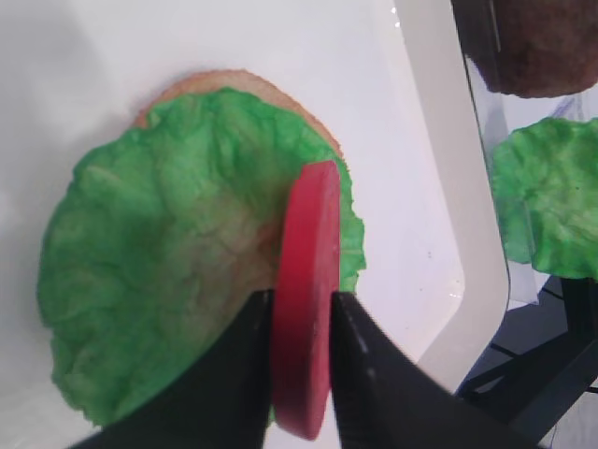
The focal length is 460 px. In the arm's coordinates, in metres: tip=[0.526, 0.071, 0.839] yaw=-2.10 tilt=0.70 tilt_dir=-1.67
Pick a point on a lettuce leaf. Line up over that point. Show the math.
Lettuce leaf: at (177, 280)
Going straight down, the gripper lands at: (232, 279)
Error right in the image ≈ -0.020 m
Error up in the image ≈ 0.004 m
Image right, in the arm's axes = (cos(yaw), sin(yaw)) = (cos(-2.10), sin(-2.10)) = (-0.505, -0.863)
Image up, in the arm's axes = (-sin(yaw), cos(yaw)) = (0.863, -0.505)
Move = error right × image right + error up × image up = -0.020 × (-0.505, -0.863) + 0.004 × (0.863, -0.505) = (0.014, 0.015) m
Target = tip + move = (0.526, 0.071) + (0.014, 0.015) = (0.540, 0.086) m
Distance to move = √(0.014² + 0.015²) = 0.021 m
Lined up already (within 0.02 m)? 0.021 ≥ 0.02, so no
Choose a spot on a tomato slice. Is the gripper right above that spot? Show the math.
Tomato slice: at (306, 299)
Going straight down, the gripper lands at: (232, 279)
Error right in the image ≈ -0.014 m, ignoring height (the point only appears right of the landing spot because of the viewpoint)
Error up in the image ≈ 0.010 m, ignoring height (the point only appears below the landing spot because of the viewpoint)
Image right, in the arm's axes = (cos(yaw), sin(yaw)) = (cos(-2.10), sin(-2.10)) = (-0.505, -0.863)
Image up, in the arm's axes = (-sin(yaw), cos(yaw)) = (0.863, -0.505)
Move = error right × image right + error up × image up = -0.014 × (-0.505, -0.863) + 0.010 × (0.863, -0.505) = (0.016, 0.007) m
Target = tip + move = (0.526, 0.071) + (0.016, 0.007) = (0.542, 0.078) m
Distance to move = √(0.016² + 0.007²) = 0.017 m
Lined up (within 0.02 m)? 0.017 < 0.02, so yes
